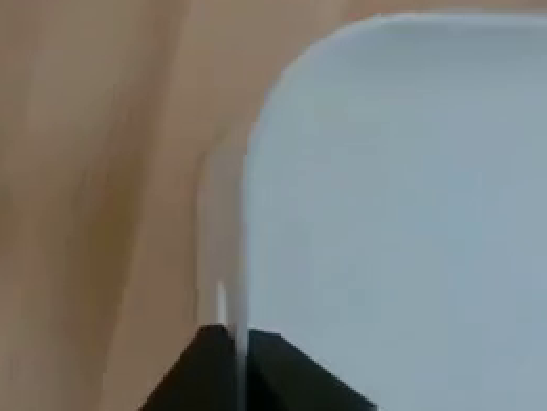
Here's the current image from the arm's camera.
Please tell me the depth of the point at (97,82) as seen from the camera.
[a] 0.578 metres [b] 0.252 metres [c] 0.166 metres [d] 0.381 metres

c

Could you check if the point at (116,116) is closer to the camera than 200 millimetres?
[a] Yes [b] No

a

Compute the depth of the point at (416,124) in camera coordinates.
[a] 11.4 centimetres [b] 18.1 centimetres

b

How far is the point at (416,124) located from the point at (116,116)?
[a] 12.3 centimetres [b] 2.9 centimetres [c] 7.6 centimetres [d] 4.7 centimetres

c

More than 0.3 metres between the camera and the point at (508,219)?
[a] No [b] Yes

a

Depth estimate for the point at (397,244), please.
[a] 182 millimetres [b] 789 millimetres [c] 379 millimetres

a

